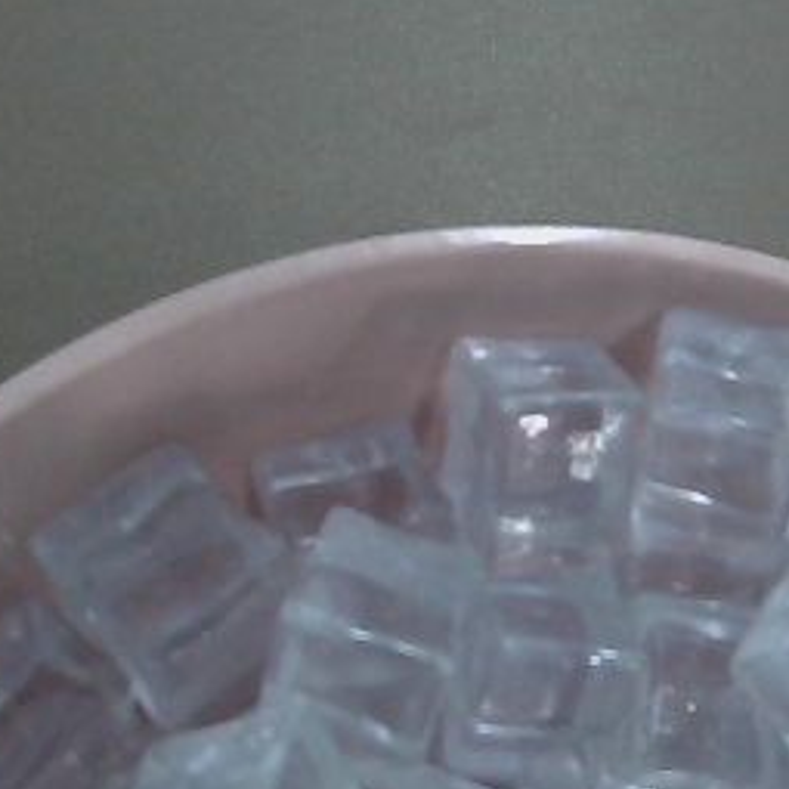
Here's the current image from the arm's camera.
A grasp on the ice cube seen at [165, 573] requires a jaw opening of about 2.9 cm.
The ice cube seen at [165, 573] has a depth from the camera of 17.2 cm.
